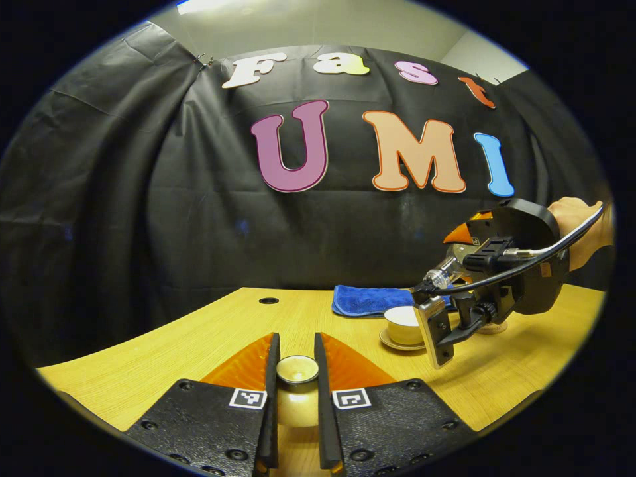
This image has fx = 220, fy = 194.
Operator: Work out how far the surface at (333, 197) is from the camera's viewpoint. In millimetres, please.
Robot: about 622 millimetres
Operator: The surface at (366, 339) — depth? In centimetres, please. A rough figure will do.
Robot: about 30 centimetres
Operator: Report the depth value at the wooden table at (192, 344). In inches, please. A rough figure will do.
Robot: about 9 inches
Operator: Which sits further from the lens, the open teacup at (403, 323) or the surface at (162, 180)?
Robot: the surface at (162, 180)
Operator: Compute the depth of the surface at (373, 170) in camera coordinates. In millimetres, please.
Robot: about 597 millimetres
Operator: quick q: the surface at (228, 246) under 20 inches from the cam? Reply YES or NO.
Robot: NO
